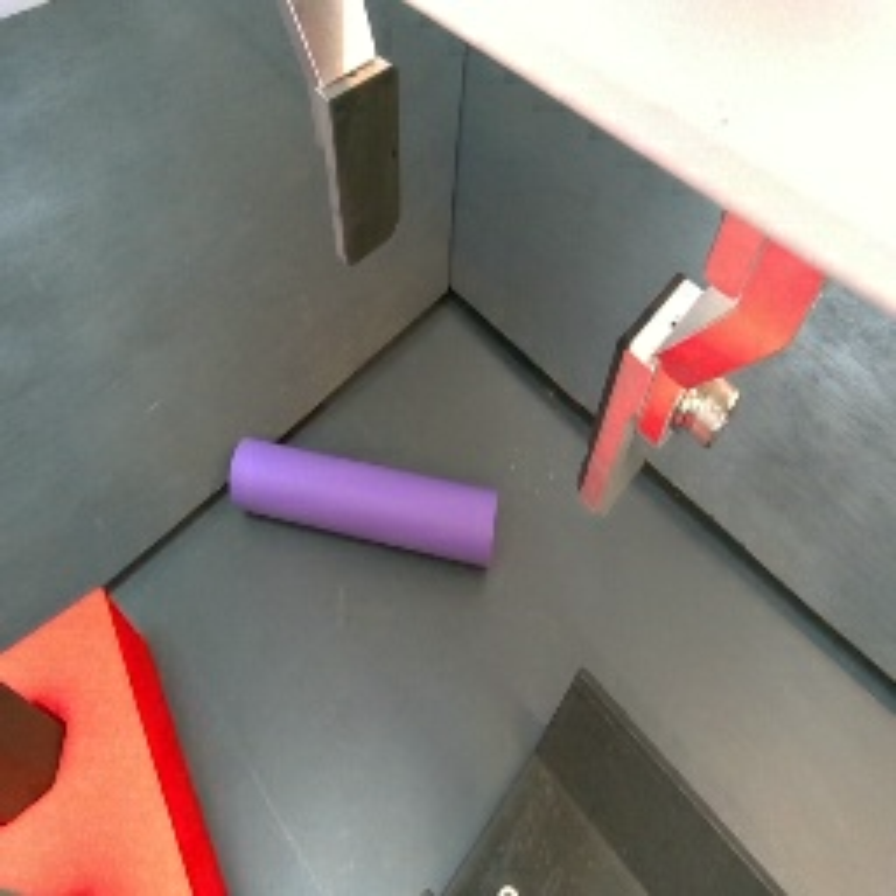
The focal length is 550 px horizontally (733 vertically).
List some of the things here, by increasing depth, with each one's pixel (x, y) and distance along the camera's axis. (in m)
1. red block: [120, 817]; 0.210 m
2. black plastic part: [600, 810]; 0.246 m
3. purple cylinder: [274, 481]; 0.306 m

